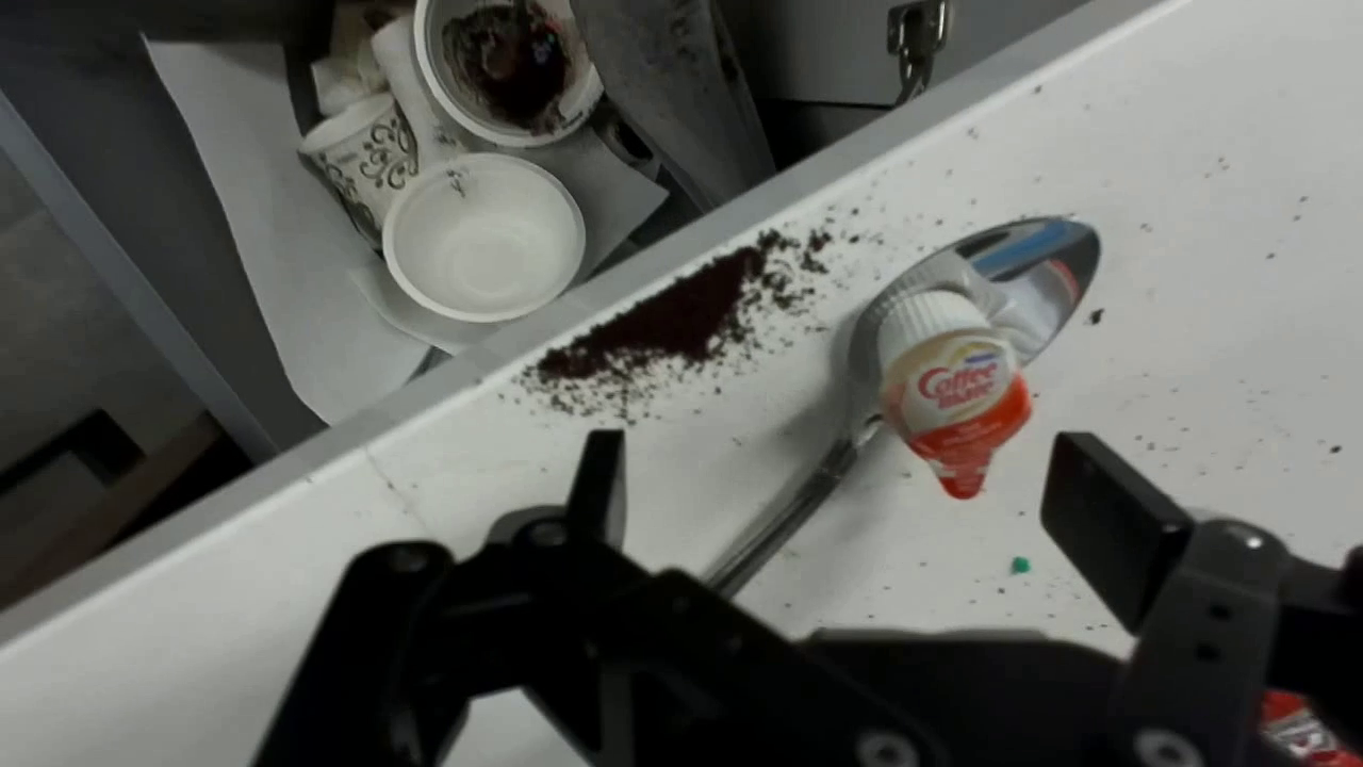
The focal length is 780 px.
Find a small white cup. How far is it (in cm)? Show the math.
Pixel: (362, 147)
Endpoints: (338, 115), (400, 190)
Span in pixels = sqrt((400 - 338)**2 + (190 - 115)**2) = 97 px
Physical span ~ 8.0 cm
Distance = focal length * physical span / span in pixels = 780 * 8.0 / 97 = 64.3 cm
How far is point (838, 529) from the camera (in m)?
0.22
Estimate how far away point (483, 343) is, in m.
0.21
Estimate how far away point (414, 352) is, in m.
0.63
